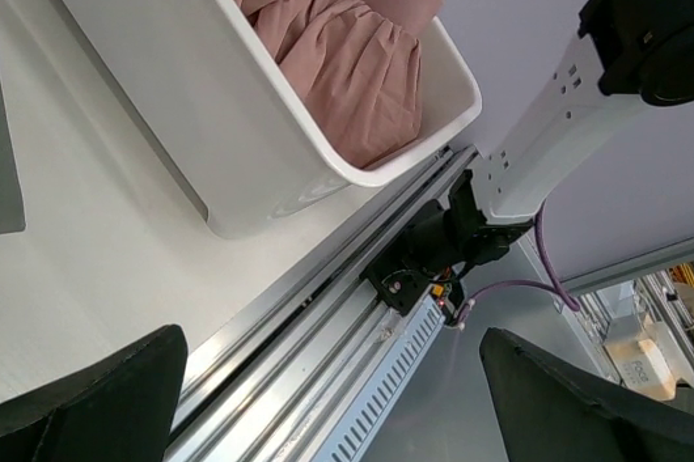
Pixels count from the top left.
How far is the white bin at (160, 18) from where the picture was taken? Tell me briefly.
Roughly 33.5 centimetres from the viewpoint.
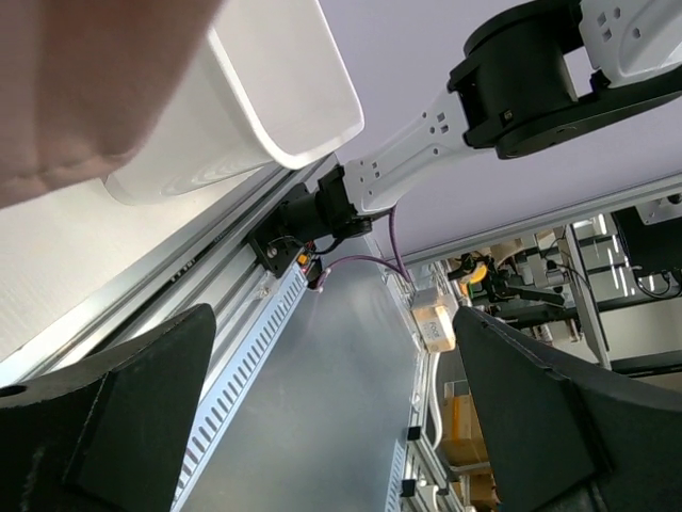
How far is the white bin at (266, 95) from where the picture was taken? Tell me briefly.
Roughly 51.3 centimetres from the viewpoint.
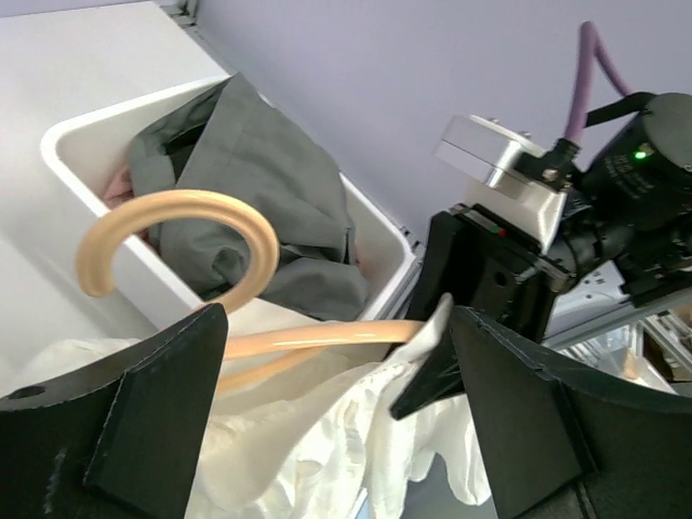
How far is the grey garment at (251, 156) from where the picture was taken? Tell me briefly.
Roughly 46.8 centimetres from the viewpoint.
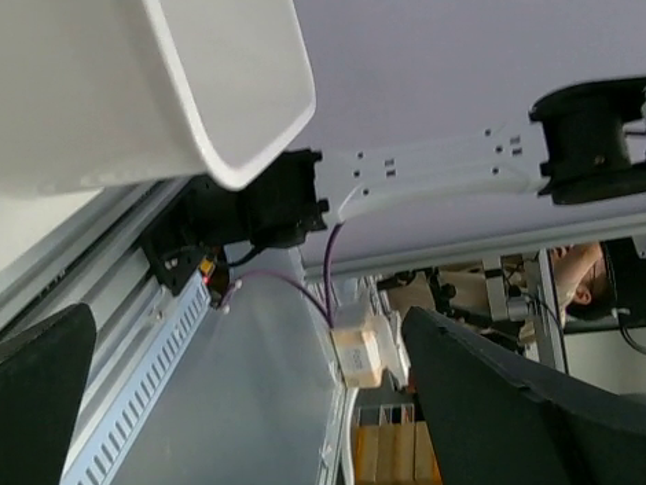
How far is the white bin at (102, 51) from where the picture was taken? Tell me briefly.
Roughly 24.0 centimetres from the viewpoint.
